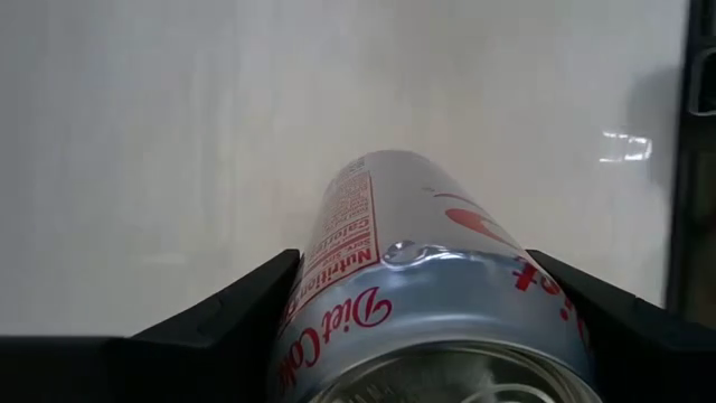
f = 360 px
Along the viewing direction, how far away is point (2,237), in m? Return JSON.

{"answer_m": 0.232}

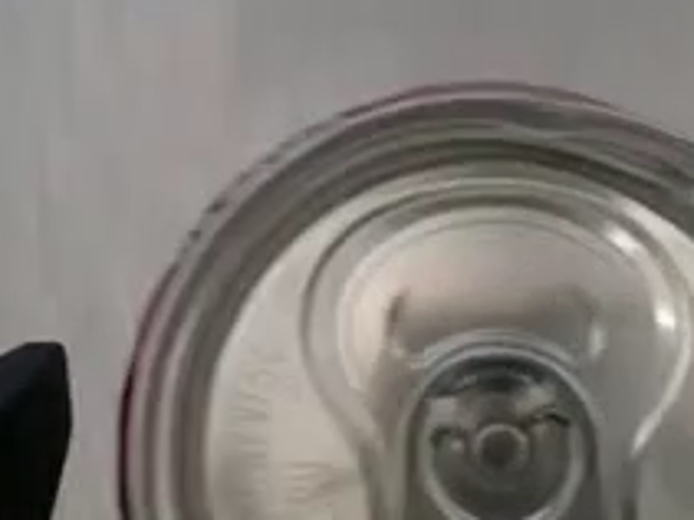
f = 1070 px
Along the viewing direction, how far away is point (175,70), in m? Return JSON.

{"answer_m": 0.214}

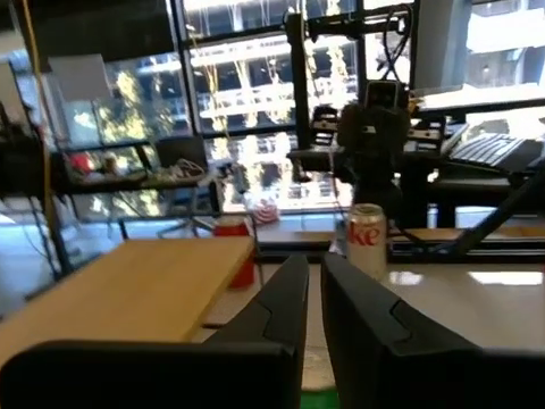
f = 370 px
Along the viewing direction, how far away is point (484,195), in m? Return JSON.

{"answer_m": 0.916}

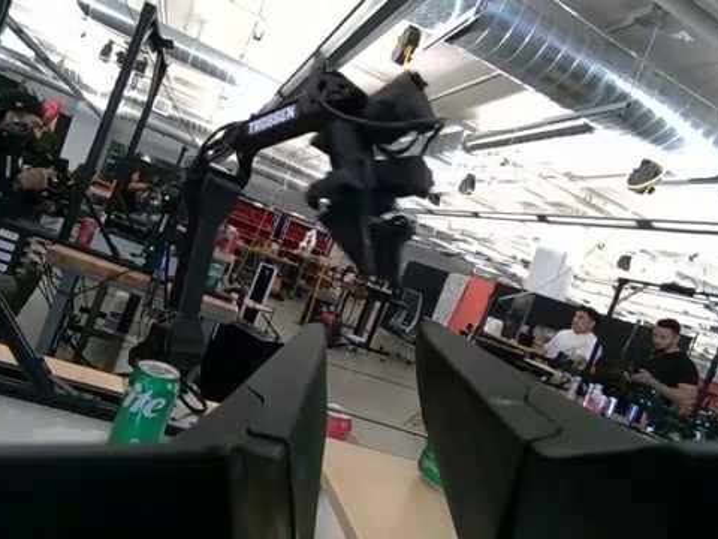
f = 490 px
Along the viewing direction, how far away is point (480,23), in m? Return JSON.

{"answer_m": 2.770}

